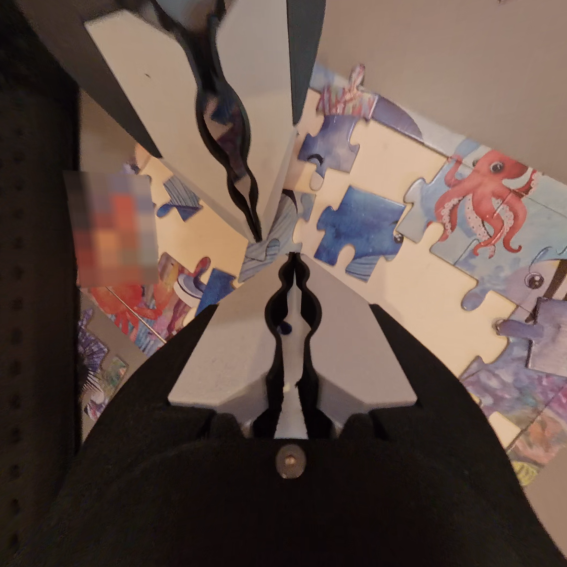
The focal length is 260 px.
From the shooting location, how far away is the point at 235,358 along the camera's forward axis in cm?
7.5

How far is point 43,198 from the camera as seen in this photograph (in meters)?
0.193

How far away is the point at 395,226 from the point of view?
0.141 meters

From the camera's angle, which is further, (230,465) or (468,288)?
(468,288)

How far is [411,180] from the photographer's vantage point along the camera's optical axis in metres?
0.141

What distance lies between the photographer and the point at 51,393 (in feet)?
0.599

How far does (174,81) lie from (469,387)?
18.2 centimetres

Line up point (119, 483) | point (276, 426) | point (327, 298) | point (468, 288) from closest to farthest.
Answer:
point (119, 483) → point (327, 298) → point (468, 288) → point (276, 426)

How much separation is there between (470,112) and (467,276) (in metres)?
0.088

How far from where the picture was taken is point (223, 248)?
0.171 m

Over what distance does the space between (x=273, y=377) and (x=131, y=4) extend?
0.121m

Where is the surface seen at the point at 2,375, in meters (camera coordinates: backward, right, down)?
(-0.187, -0.191, 0.062)

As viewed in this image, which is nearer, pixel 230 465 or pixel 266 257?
pixel 230 465

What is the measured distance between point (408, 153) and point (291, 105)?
7.6cm

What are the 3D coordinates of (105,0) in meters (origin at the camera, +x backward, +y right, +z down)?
(-0.077, -0.052, -0.082)

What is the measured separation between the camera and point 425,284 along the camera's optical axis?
0.136 meters

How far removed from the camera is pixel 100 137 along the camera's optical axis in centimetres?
20.5

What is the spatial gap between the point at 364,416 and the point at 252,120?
0.365 ft

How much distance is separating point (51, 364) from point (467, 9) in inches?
13.10

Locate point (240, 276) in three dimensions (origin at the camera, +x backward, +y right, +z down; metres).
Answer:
(-0.166, -0.027, -0.005)

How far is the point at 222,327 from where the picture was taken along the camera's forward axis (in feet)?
0.283

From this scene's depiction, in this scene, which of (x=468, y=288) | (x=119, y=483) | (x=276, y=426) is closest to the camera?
(x=119, y=483)

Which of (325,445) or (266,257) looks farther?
(266,257)
